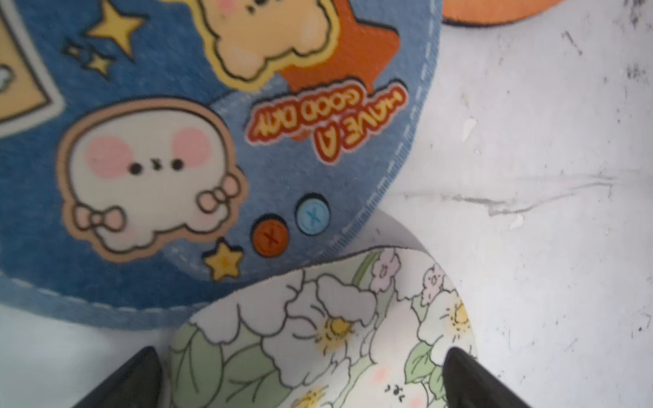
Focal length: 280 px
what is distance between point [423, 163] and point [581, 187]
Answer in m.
about 0.101 m
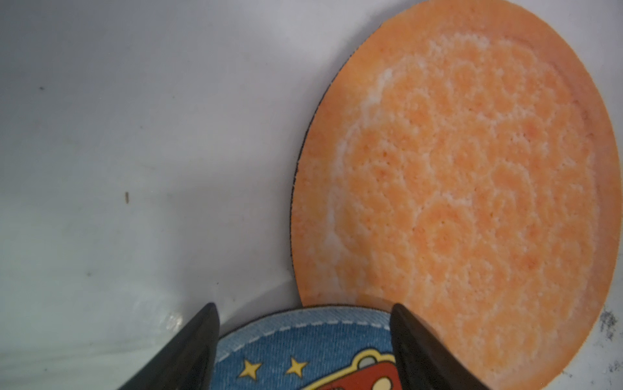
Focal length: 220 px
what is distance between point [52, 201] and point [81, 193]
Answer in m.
about 0.009 m
